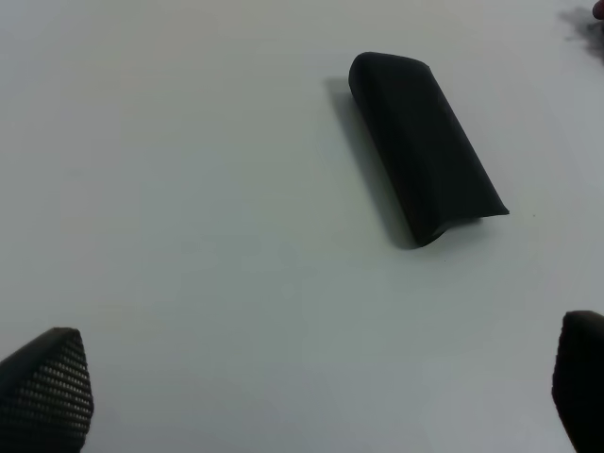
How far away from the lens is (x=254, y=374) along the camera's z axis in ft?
1.199

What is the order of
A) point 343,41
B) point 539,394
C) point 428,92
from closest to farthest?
point 539,394, point 428,92, point 343,41

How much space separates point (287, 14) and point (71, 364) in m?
0.502

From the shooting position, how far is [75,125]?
1.512 feet

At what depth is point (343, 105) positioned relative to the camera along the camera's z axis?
0.497m

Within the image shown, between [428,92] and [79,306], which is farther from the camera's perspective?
[428,92]

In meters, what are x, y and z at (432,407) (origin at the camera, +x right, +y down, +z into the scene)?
(0.080, 0.112, 0.361)

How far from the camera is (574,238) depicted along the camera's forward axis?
0.437 meters

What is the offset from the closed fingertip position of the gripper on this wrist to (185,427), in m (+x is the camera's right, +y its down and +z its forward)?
(-0.075, 0.091, 0.225)

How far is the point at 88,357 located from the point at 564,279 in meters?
0.330

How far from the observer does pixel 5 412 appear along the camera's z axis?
0.091 meters

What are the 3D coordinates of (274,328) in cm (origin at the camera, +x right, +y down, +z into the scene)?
(-2.0, 6.7, 38.2)

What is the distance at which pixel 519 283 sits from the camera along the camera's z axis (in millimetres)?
414

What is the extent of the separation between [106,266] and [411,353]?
21.6 centimetres

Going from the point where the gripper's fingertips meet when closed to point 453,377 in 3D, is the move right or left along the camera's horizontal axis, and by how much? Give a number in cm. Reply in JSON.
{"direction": "right", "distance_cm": 9.2}

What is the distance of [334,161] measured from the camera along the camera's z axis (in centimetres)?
46.3

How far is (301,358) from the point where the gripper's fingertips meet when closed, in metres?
0.259

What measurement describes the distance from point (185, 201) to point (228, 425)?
168 mm

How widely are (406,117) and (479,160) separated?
0.065 m

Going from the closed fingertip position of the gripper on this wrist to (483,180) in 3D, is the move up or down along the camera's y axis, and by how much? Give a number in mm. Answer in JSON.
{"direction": "up", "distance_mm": 62}

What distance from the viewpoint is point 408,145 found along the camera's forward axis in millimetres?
424

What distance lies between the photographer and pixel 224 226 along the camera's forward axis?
0.423 m

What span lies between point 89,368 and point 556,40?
0.506 m

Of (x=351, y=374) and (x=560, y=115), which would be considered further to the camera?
(x=560, y=115)

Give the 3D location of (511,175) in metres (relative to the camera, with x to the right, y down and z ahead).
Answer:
(0.166, -0.043, 0.468)

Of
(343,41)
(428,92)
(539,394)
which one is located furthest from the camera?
(343,41)

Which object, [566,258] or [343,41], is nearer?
[566,258]
